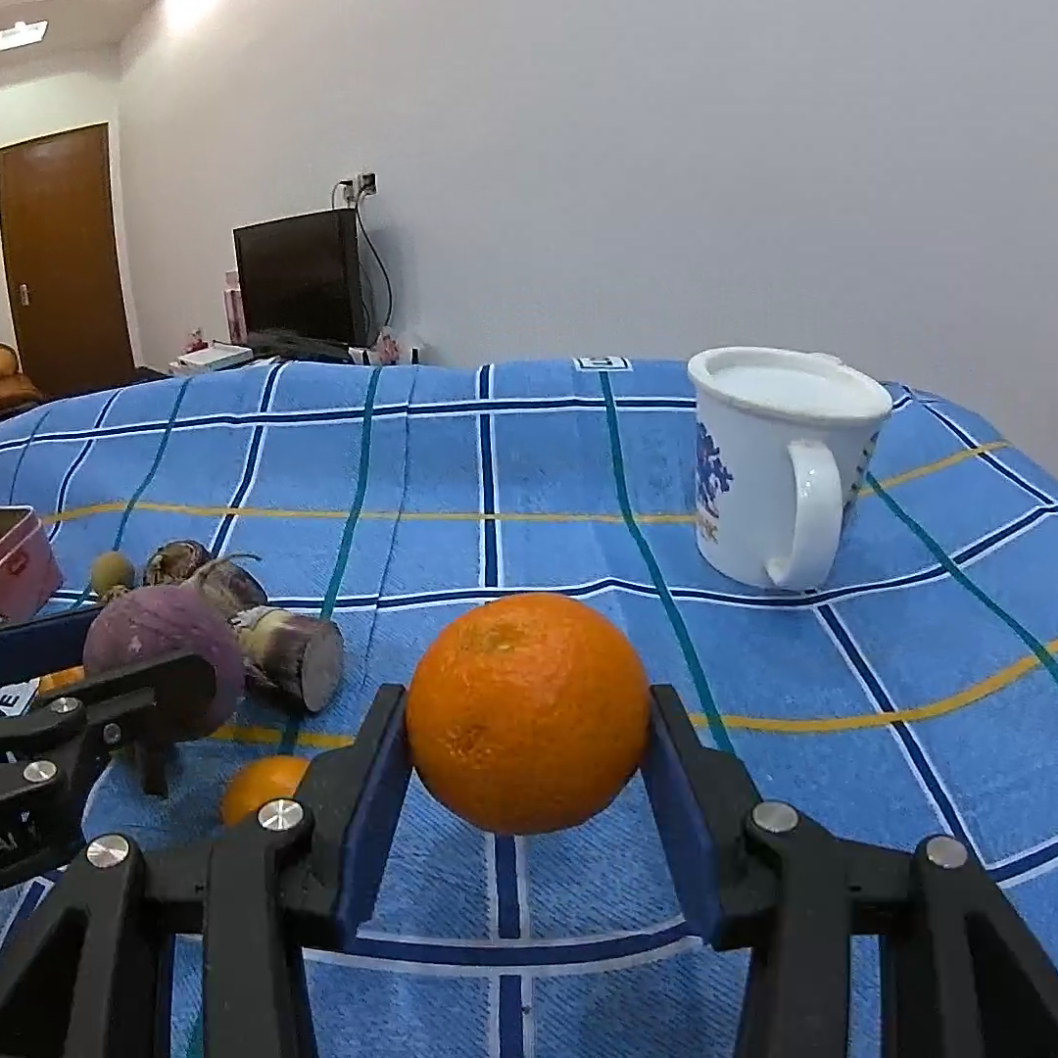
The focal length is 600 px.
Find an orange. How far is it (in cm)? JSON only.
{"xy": [528, 702], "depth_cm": 9.4}
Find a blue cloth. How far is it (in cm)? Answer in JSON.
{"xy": [523, 985], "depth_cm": 12.3}
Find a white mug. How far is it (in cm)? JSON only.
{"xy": [790, 424], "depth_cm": 22.3}
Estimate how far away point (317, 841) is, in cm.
7.0
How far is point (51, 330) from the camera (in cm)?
296.8
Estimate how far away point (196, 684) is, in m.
0.14
